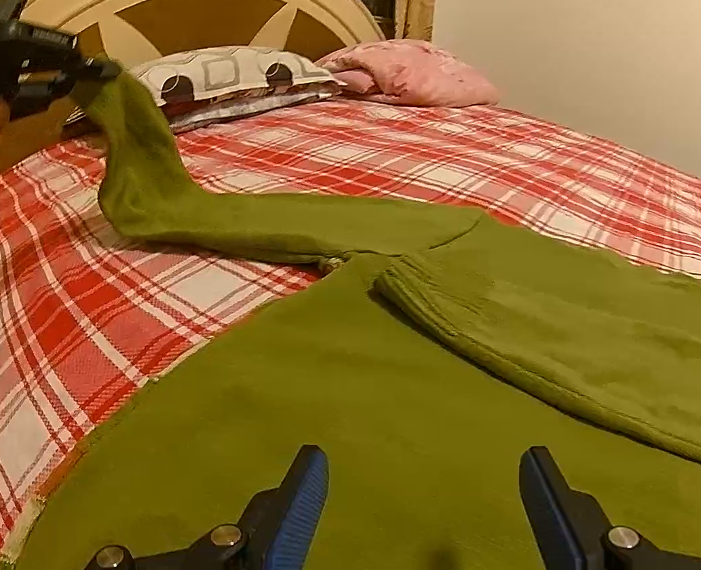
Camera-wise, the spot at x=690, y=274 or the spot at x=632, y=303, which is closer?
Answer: The spot at x=632, y=303.
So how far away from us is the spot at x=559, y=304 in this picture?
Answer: ~10.3 in.
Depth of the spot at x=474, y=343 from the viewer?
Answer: ~8.6 in.
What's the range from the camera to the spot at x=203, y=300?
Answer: ~10.4 in.
